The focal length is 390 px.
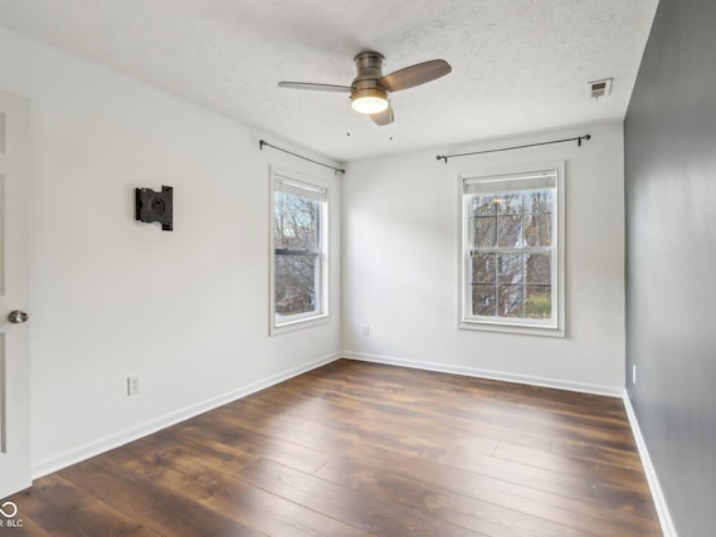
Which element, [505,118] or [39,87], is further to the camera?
[505,118]

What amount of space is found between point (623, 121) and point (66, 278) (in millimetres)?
4370

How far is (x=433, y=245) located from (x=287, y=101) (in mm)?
2123

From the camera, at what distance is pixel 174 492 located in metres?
2.07

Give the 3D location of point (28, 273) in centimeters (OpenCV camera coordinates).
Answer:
(-175, 3, 213)

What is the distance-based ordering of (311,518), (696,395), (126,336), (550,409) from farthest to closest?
(550,409)
(126,336)
(311,518)
(696,395)

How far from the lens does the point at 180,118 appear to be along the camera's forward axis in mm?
2993

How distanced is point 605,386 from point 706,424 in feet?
8.47

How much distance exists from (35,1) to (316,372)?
3524mm

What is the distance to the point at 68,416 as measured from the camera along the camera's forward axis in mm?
2374

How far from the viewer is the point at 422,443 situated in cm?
259

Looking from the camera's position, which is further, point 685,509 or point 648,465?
point 648,465

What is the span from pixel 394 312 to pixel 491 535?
9.53 feet

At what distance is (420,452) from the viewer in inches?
97.2

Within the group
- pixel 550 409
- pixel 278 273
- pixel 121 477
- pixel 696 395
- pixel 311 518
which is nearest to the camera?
pixel 696 395

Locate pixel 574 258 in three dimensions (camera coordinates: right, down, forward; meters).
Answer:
(2.02, -0.10, 3.63)

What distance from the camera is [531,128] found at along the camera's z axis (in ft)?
12.0

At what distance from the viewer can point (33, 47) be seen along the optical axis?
2.23 m

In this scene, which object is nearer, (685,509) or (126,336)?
(685,509)

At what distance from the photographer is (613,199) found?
344 cm

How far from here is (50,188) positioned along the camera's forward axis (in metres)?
2.29

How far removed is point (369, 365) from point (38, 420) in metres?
3.00

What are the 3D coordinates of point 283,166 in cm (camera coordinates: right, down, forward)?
(-74, -102, 397)
